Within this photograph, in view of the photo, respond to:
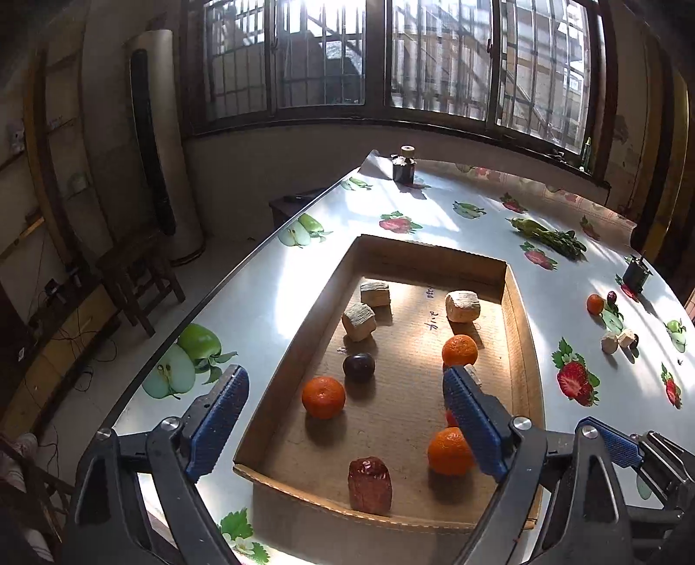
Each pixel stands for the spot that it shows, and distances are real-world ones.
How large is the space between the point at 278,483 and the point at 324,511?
40 mm

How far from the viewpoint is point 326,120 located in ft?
3.898

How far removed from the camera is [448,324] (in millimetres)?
267

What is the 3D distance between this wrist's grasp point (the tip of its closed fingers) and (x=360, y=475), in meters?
0.081

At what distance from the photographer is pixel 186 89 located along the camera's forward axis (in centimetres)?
119.1

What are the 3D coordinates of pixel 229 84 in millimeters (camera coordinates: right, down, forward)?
(-840, -1493, 1341)

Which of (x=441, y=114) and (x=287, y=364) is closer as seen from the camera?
(x=287, y=364)

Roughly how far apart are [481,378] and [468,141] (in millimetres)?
1243

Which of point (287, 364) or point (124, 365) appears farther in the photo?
point (124, 365)

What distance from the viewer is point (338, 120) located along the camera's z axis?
1175 mm

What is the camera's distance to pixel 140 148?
3.613 feet

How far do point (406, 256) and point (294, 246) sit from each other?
153 mm

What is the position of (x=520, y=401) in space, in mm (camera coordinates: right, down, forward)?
(153, 95, 184)

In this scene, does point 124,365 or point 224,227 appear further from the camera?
point 224,227

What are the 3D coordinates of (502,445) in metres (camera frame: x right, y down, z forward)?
(0.047, 0.046, 0.060)

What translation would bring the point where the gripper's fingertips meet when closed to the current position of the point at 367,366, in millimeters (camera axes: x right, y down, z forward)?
(17, 26, 83)

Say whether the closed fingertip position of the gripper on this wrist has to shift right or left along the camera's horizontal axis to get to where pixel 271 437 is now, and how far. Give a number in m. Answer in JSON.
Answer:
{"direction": "left", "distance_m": 0.057}

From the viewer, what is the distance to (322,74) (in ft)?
3.928

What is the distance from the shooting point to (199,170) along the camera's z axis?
1571 mm

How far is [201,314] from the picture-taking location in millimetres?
246

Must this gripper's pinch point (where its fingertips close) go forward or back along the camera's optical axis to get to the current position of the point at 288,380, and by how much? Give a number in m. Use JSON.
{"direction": "forward", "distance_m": 0.072}

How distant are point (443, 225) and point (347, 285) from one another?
24.8cm

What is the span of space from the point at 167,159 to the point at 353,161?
1.189m

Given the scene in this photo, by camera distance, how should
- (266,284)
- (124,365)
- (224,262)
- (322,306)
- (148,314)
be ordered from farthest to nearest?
(224,262)
(148,314)
(124,365)
(266,284)
(322,306)

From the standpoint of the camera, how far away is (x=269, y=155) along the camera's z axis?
139.9 centimetres

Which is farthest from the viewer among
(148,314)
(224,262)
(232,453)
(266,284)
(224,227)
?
(224,227)

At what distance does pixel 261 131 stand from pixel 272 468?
1.644 m
